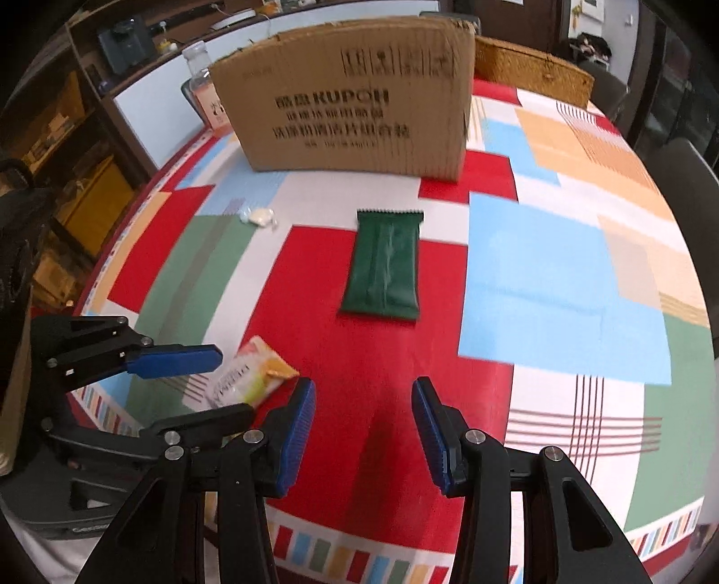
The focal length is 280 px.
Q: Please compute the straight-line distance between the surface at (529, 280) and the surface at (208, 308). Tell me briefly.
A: Somewhere around 26.2 cm.
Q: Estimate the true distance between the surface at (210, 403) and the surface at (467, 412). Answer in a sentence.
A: It's about 17.7 cm.
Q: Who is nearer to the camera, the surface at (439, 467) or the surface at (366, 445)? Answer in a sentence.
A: The nearer one is the surface at (439, 467).
